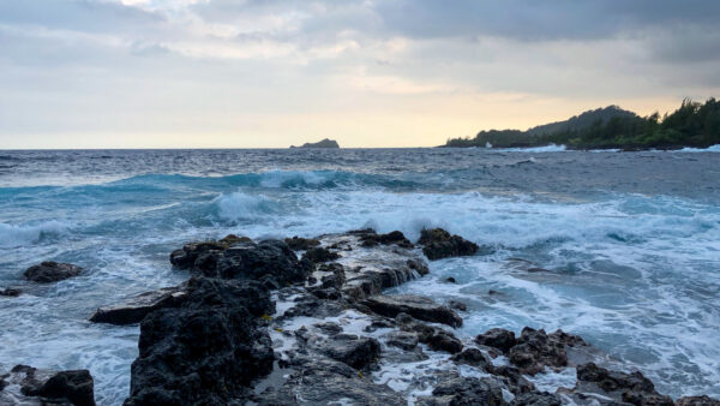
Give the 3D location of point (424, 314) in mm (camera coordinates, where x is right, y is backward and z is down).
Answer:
(827, -6109, 1429)

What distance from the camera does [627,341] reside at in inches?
230

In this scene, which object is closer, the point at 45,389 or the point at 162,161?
the point at 45,389

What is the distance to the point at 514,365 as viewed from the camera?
4.88 m

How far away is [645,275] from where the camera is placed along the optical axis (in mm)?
8742

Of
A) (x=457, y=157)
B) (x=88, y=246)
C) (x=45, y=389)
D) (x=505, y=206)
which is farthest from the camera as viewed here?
(x=457, y=157)

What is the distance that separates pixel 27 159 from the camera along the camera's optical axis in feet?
154

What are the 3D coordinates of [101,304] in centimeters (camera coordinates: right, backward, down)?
(-358, -657, 141)

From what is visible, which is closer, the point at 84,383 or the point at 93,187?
the point at 84,383

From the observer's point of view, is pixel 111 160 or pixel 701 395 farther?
pixel 111 160

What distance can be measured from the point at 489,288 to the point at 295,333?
4227 mm

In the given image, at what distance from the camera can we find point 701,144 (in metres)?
62.9

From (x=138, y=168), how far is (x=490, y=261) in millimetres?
31142

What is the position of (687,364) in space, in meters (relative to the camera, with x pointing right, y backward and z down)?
(3.63, -5.27, 1.79)

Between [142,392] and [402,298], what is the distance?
407 cm

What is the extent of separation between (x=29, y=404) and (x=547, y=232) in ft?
37.2

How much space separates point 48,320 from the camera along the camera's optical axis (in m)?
5.93

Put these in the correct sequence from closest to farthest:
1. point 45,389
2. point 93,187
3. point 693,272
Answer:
point 45,389 → point 693,272 → point 93,187

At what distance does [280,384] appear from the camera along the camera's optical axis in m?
3.85

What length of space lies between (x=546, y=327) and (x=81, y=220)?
506 inches

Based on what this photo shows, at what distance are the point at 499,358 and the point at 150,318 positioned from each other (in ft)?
11.5

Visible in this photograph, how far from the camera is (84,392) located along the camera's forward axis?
3682 mm

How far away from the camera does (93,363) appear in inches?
183
